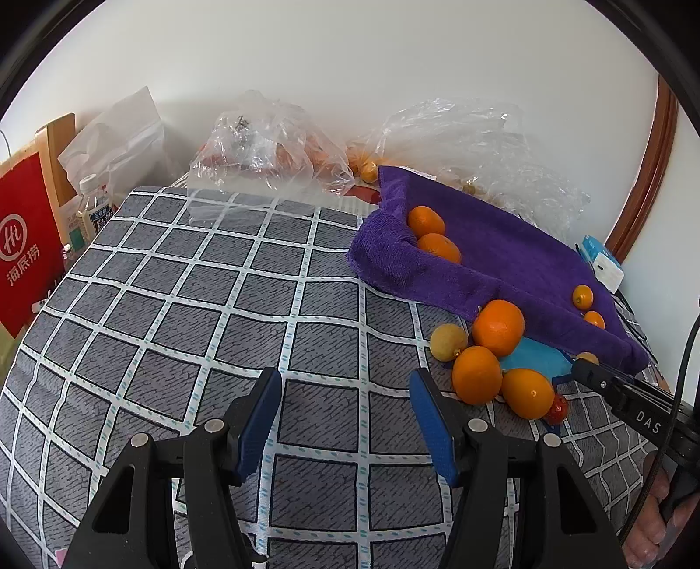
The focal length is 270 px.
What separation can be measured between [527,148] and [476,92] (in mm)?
144

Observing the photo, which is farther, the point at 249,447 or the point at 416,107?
the point at 416,107

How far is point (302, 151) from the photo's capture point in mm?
271

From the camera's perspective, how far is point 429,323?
0.186m

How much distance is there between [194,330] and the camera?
141 millimetres

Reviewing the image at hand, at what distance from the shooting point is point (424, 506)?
0.320 feet

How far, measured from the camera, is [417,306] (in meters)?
0.196

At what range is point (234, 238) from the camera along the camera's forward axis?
0.672 feet

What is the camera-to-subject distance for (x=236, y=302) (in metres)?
0.163

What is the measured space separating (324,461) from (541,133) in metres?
0.613

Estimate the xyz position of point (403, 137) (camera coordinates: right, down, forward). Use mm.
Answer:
(89, -258, 353)

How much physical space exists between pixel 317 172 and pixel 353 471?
26.9cm

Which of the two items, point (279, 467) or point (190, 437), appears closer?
point (190, 437)

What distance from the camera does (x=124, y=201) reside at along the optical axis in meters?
0.197

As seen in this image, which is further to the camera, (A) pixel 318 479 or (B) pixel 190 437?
(A) pixel 318 479

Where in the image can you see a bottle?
(94, 210)

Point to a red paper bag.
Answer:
(22, 245)

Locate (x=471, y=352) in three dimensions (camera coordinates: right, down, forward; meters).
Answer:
(0.074, 0.028, 0.145)

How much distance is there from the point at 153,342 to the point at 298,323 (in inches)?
3.56
